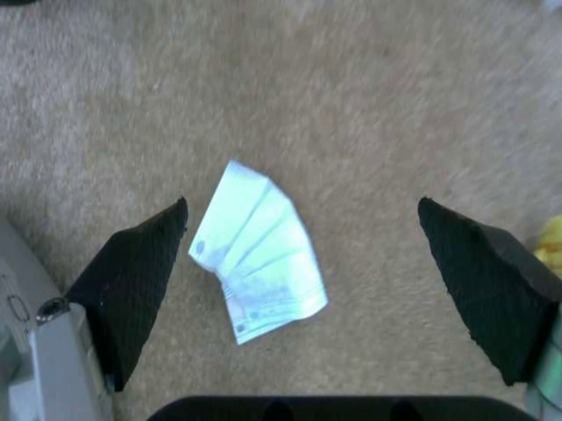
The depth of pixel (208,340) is 27 cm.
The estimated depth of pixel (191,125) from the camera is 30 cm.
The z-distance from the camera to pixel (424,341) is 25 cm.
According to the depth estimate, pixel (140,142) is 30 cm from the camera.
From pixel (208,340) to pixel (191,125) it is 17 cm.
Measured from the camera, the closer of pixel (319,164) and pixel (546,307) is pixel (546,307).
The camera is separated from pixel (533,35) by 27 cm.
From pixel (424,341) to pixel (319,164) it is 15 cm.
